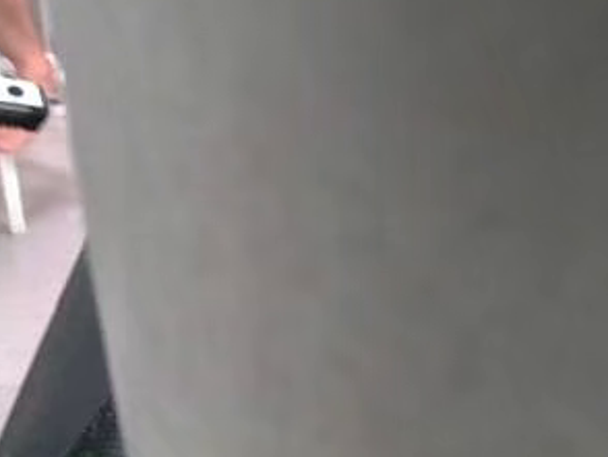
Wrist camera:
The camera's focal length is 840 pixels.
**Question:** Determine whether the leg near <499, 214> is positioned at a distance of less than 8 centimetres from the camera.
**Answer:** yes

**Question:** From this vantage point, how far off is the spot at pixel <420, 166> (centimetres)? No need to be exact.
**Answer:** approximately 4 centimetres

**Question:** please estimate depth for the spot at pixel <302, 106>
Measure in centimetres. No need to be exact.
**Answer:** approximately 4 centimetres

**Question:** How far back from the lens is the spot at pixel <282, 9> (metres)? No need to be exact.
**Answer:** approximately 0.04 metres

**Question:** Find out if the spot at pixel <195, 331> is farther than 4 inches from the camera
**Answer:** no

